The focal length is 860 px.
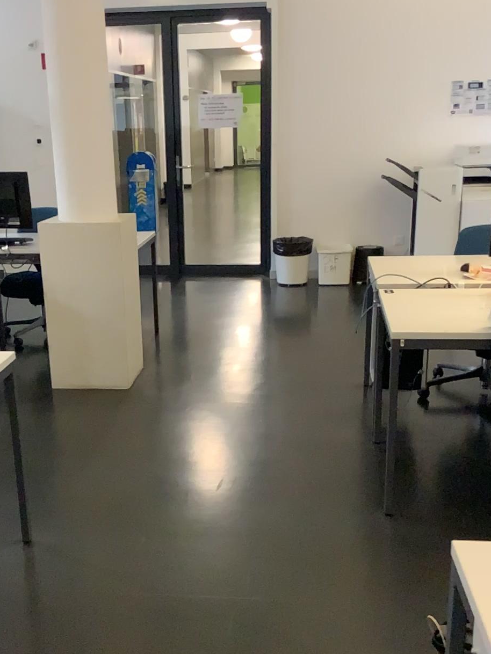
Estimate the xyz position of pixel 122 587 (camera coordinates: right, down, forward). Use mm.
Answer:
(-405, 863, 2771)

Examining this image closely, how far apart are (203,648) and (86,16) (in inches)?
134

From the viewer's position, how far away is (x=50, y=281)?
4863 mm

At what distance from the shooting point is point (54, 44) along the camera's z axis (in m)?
4.59

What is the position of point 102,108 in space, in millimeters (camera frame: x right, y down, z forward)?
(-781, -1188, 4733)

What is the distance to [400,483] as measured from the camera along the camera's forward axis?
3301 millimetres

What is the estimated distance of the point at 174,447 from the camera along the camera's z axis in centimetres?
401

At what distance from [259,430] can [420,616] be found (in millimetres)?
1668

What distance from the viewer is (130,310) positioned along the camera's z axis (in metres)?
4.91

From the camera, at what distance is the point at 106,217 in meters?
4.80

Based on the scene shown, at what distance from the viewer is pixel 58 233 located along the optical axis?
4.80 metres

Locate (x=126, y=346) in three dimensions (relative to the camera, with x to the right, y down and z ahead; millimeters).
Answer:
(-685, 111, 4925)

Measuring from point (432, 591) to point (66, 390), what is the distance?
2.67m

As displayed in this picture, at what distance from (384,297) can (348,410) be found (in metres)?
1.01

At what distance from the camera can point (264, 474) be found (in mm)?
3703

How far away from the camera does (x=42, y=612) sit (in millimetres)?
2615
